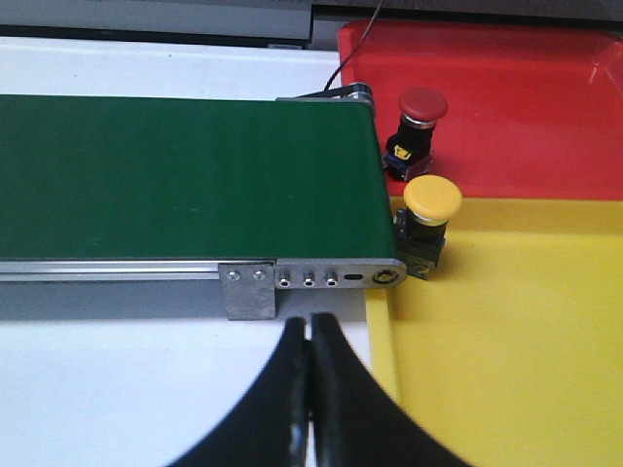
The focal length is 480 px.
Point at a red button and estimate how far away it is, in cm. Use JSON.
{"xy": [422, 104], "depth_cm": 37.1}
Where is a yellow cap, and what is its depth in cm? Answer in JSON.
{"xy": [433, 198], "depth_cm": 31.0}
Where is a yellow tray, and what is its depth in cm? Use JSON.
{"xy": [498, 352], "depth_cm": 32.8}
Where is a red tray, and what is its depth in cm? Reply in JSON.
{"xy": [531, 128], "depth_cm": 48.4}
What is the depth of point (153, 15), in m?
0.53
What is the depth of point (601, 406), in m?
0.31
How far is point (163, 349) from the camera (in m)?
0.32
